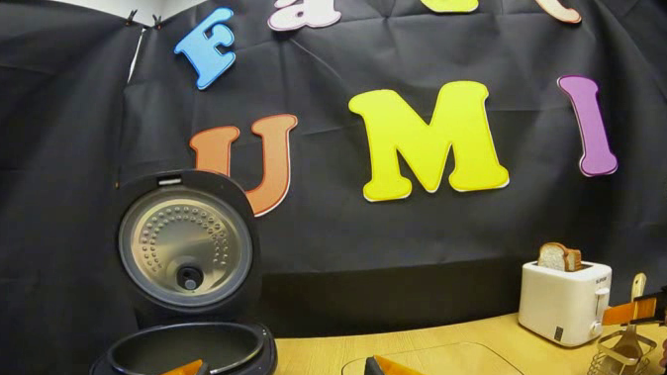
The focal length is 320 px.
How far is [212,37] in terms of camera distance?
2.998 feet

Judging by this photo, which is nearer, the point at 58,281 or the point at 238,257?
the point at 238,257

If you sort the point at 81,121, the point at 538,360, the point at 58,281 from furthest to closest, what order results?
the point at 81,121 → the point at 58,281 → the point at 538,360

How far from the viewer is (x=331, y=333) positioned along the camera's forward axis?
2.162ft

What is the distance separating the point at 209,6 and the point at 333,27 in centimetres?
55.9

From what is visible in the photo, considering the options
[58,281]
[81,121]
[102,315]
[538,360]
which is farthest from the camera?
[81,121]

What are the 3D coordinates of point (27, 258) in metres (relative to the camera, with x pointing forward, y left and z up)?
(0.505, 0.797, -0.173)

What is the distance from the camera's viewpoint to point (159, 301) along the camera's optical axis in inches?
14.89

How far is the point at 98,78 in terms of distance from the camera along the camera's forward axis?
81.0cm

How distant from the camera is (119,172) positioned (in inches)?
33.41

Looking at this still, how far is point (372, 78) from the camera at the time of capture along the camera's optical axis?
73.0cm

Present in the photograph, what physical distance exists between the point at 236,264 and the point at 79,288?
2.094 feet

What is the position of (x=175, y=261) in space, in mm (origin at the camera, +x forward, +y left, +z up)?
(392, 223, -115)

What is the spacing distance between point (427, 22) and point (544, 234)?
660 millimetres

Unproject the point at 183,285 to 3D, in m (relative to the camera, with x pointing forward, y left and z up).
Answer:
(0.386, 0.211, -0.154)

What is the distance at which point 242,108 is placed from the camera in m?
0.827

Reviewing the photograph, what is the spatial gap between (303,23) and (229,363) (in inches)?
37.60

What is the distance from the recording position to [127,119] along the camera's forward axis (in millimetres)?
898

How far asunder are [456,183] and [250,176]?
19.32 inches

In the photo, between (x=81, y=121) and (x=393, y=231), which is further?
(x=81, y=121)

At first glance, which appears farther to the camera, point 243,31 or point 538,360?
point 243,31

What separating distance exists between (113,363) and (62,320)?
24.61 inches

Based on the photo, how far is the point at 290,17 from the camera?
2.758 ft
